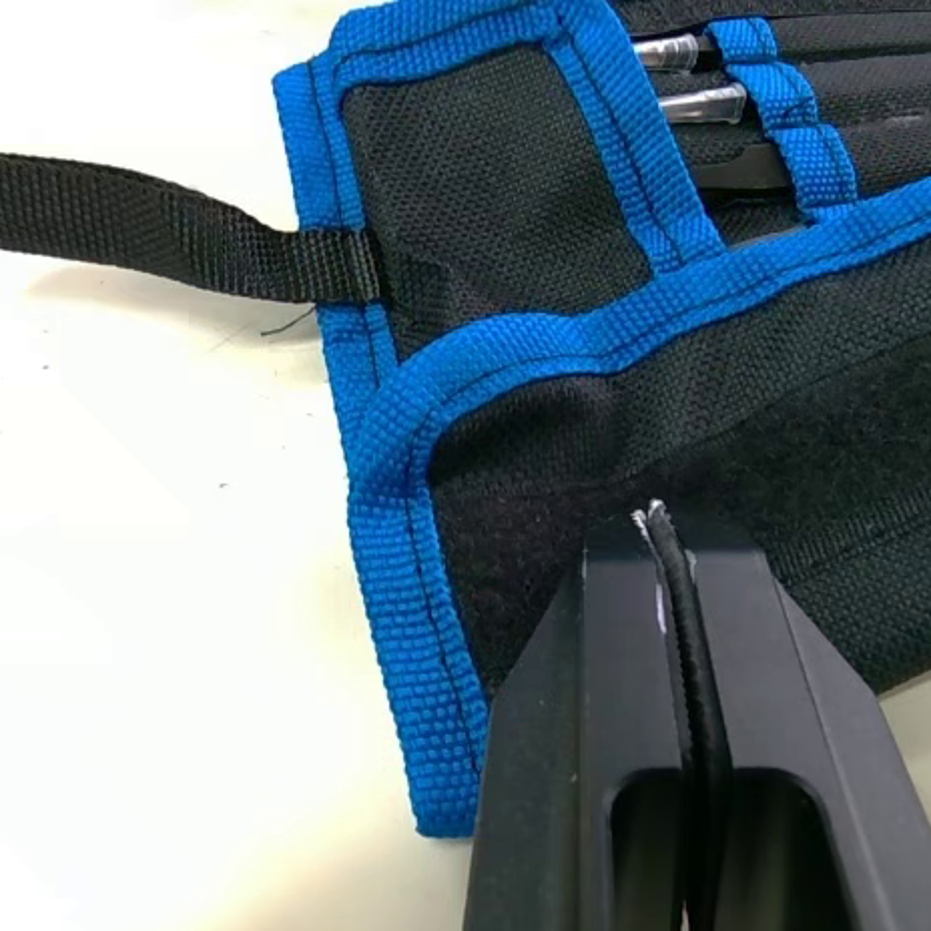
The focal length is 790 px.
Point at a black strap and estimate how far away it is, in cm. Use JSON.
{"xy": [37, 205], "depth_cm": 11.1}
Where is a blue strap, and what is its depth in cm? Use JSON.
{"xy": [811, 149], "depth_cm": 12.5}
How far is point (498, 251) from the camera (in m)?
0.117
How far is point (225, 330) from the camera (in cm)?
11.9
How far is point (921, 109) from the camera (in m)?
0.131
